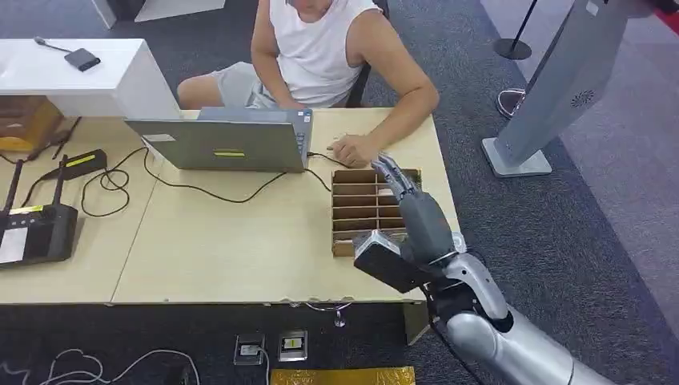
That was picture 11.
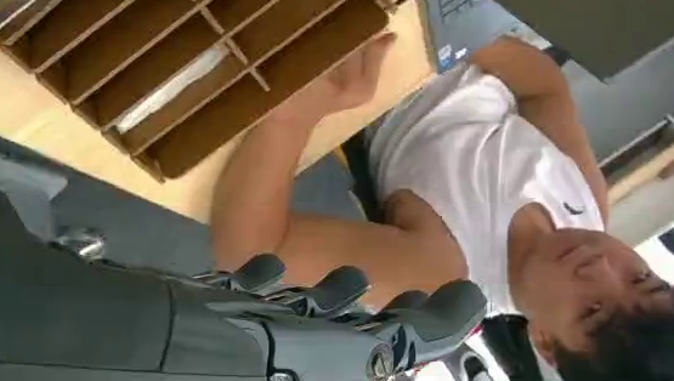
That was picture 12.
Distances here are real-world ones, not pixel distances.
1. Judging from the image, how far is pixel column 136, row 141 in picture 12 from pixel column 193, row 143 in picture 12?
Roughly 38 millimetres.
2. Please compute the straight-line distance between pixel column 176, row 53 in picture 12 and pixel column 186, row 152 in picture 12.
Roughly 70 millimetres.
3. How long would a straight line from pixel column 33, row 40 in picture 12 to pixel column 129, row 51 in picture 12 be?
I get 55 millimetres.
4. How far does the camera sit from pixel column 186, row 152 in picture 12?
Looks like 366 millimetres.
